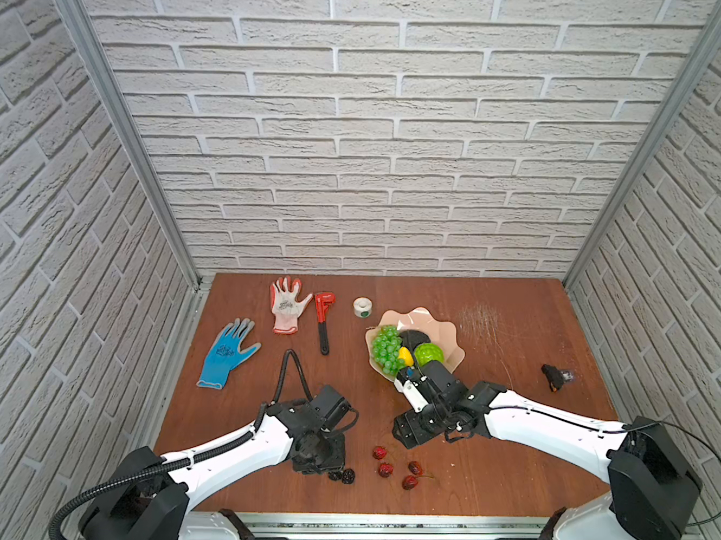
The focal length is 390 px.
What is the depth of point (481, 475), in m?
0.865
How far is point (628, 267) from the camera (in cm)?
102.1
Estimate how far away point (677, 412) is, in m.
0.850
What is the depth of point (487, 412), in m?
0.594
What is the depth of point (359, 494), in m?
0.834
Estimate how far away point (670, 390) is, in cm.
86.8
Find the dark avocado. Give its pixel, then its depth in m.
(412, 338), 1.031 m
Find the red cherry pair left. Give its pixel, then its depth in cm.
(379, 453), 87.3 cm
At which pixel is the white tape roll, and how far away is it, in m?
(363, 306), 1.149 m
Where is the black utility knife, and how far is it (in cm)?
(555, 377), 101.5 cm
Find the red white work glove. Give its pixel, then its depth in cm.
(287, 305), 116.1 cm
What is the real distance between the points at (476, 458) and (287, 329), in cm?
59.3
